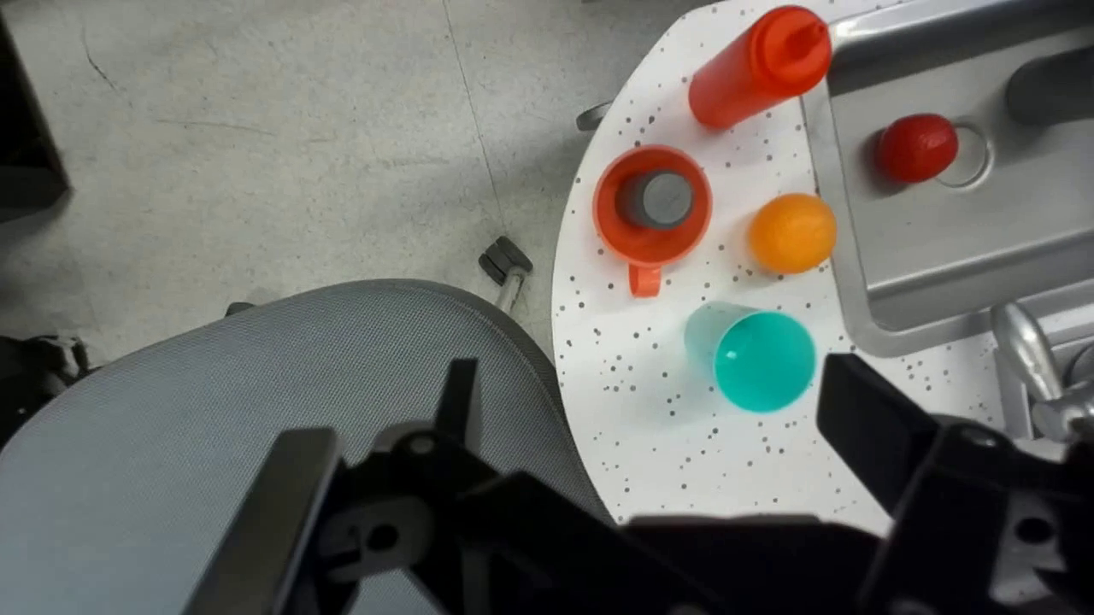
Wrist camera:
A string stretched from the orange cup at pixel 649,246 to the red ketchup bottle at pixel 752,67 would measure 9cm.
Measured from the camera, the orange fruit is 31cm away.
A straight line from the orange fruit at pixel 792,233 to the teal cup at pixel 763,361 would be 7cm long.
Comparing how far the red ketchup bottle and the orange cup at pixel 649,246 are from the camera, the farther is the orange cup.
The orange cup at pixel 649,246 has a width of 6cm.
